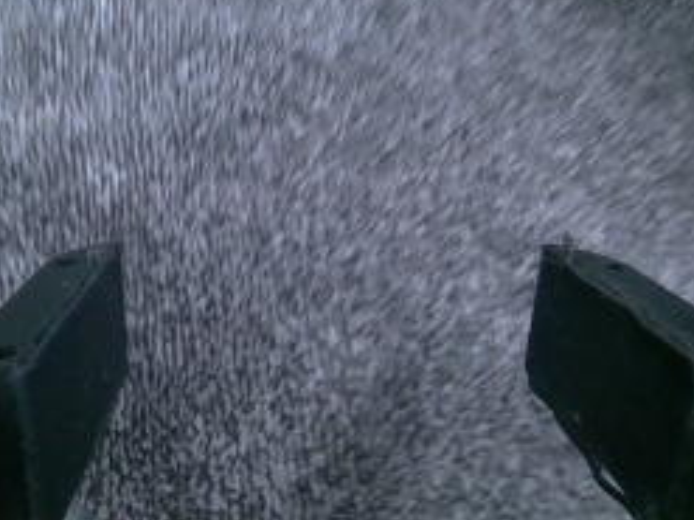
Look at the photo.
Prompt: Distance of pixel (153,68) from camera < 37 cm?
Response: yes

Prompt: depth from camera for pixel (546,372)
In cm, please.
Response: 10.1 cm, roughly.

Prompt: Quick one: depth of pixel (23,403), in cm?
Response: Depth: 6.3 cm.

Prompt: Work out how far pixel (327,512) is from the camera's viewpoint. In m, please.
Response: Close to 0.119 m.

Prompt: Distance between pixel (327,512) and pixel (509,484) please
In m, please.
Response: Roughly 0.039 m in a straight line.

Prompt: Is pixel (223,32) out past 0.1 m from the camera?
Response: yes

